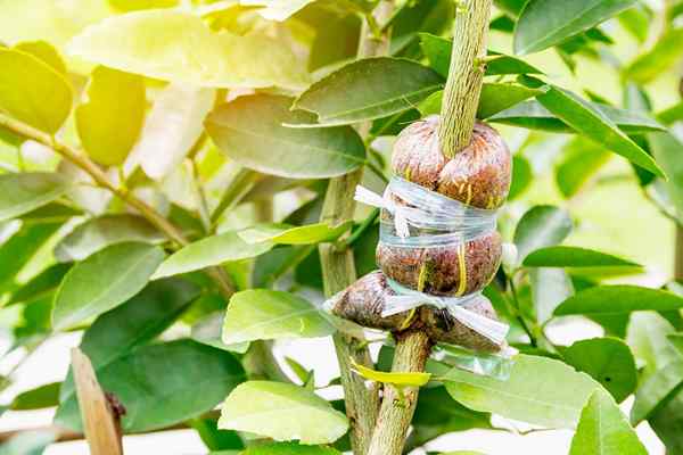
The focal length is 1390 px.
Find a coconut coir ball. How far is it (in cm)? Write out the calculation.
Location: (463, 187)
Edge pixels: (441, 294), (477, 123)
Size in the image = sqrt((477 - 441)**2 + (294 - 123)**2) = 175 px
True size ~ 8.3 cm
Depth = focal length * true size / size in the image = 1390 * 8.3 / 175 = 65.9 cm
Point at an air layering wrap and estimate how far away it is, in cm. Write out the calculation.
Location: (435, 241)
Edge pixels: (419, 328), (478, 123)
Size in the image = sqrt((478 - 419)**2 + (328 - 123)**2) = 213 px
True size ~ 10.2 cm
Depth = focal length * true size / size in the image = 1390 * 10.2 / 213 = 66.6 cm
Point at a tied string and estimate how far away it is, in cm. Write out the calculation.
Location: (449, 305)
Edge pixels: (387, 298), (509, 329)
Size in the image = sqrt((509 - 387)**2 + (329 - 298)**2) = 126 px
True size ~ 6.0 cm
Depth = focal length * true size / size in the image = 1390 * 6.0 / 126 = 66.2 cm
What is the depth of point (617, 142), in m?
0.69
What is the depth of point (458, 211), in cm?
65.5
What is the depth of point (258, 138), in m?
0.78
